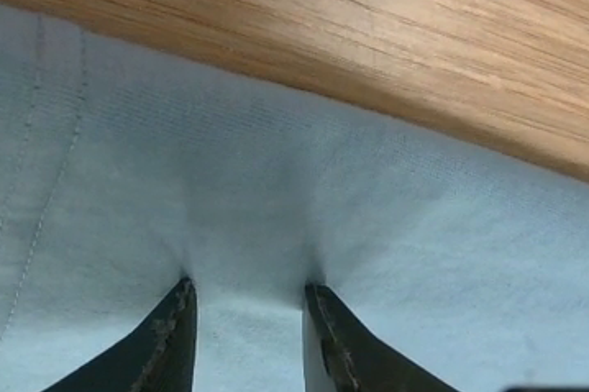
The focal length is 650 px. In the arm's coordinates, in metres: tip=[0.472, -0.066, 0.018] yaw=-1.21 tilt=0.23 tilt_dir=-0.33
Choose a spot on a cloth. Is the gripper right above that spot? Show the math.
Cloth: at (81, 168)
Going straight down, the gripper lands at: (252, 289)
Offset right in the picture ≈ -0.032 m
Offset up in the picture ≈ 0.038 m
Picture right, in the arm's axes = (cos(yaw), sin(yaw)) = (cos(-1.21), sin(-1.21)) = (0.353, -0.936)
Picture up, in the arm's axes = (-sin(yaw), cos(yaw)) = (0.936, 0.353)
Move = offset right * picture right + offset up * picture up = -0.032 * (0.353, -0.936) + 0.038 * (0.936, 0.353) = (0.024, 0.043) m
New position = tip + move = (0.472, -0.066) + (0.024, 0.043) = (0.496, -0.023) m
Distance to move = sqrt(0.024^2 + 0.043^2) = 0.049 m
Lined up (within 0.02 m)? 0.049 >= 0.02, so no
